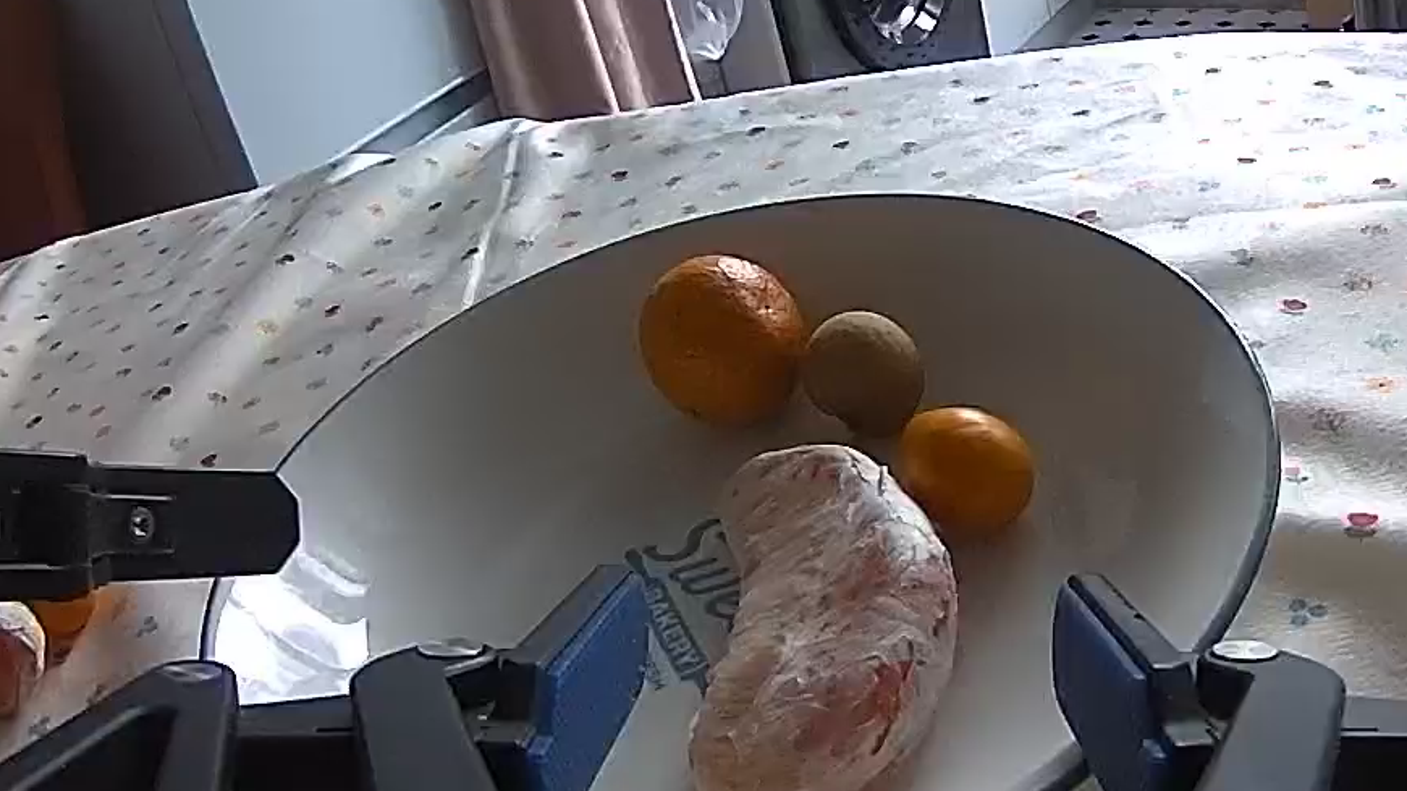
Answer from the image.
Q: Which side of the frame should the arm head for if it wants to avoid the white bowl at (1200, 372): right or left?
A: Left.
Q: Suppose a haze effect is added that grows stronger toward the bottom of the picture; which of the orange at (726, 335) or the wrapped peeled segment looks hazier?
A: The wrapped peeled segment.
